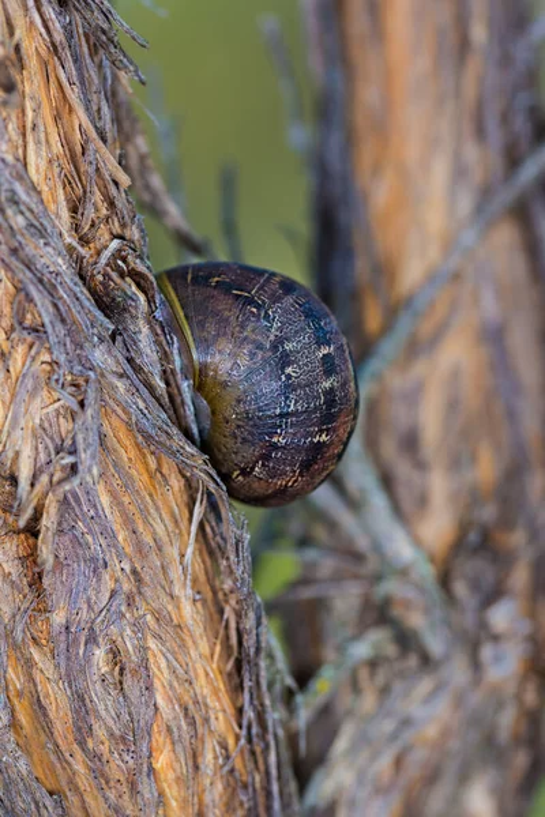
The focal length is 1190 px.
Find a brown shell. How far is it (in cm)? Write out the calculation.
Location: (266, 380)
Endpoints: (230, 266), (301, 494)
Apparent size = √((301 − 230)² + (494 − 266)²) = 239 px
Actual size ≈ 2.9 cm
Depth = focal length × actual size ÷ apparent size = 1190 × 2.9 ÷ 239 = 14.4 cm
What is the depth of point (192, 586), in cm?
14.7
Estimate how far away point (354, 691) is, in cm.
18.9
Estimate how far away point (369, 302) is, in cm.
20.6
